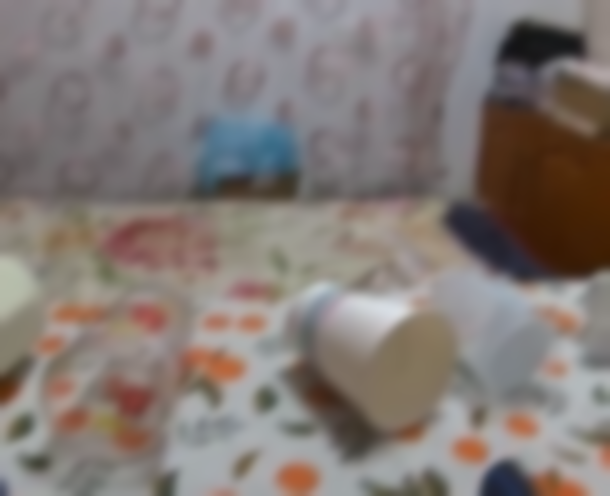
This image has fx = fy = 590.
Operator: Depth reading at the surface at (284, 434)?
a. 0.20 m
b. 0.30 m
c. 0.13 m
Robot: b
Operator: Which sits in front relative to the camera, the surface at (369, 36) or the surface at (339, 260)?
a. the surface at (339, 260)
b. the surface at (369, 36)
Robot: a
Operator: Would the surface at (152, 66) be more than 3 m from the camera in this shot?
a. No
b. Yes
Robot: a
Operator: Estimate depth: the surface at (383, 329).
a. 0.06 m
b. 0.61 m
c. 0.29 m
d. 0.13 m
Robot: c
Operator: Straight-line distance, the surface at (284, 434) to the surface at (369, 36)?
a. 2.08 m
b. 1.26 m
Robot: a
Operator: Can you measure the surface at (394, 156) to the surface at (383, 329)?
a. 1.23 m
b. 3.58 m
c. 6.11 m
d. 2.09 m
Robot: d
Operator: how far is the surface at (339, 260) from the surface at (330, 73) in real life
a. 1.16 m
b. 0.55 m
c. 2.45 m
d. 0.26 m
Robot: a
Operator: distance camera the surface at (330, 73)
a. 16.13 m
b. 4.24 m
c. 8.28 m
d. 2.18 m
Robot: d
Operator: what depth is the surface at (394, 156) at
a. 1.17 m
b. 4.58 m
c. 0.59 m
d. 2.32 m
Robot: d
